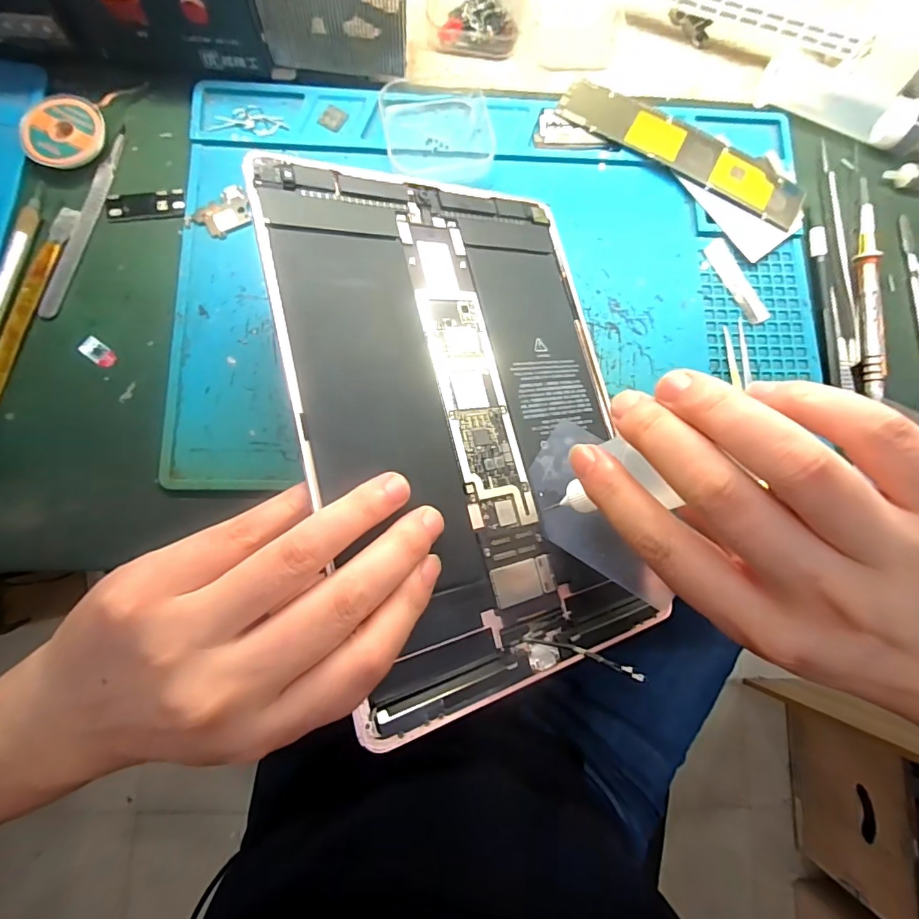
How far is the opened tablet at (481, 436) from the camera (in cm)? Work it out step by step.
Edge pixels: (278, 153), (399, 746)
Actual size ≈ 29.3 cm
Apparent size = √((399 − 278)² + (746 − 153)²) = 605 px
Focal length ≈ 470 px
Depth = focal length × actual size / apparent size = 470 × 29.3 / 605 = 22.8 cm
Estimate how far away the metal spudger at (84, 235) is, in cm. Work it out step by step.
Edge pixels: (123, 133), (45, 319)
Actual size ≈ 11.5 cm
Apparent size = √((123 − 45)² + (319 − 133)²) = 202 px
Depth = focal length × actual size / apparent size = 470 × 11.5 / 202 = 26.8 cm
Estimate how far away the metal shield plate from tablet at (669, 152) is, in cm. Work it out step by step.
Edge pixels: (566, 91), (801, 212)
Actual size ≈ 16.8 cm
Apparent size = √((801 − 566)² + (212 − 91)²) = 264 px
Depth = focal length × actual size / apparent size = 470 × 16.8 / 264 = 29.9 cm
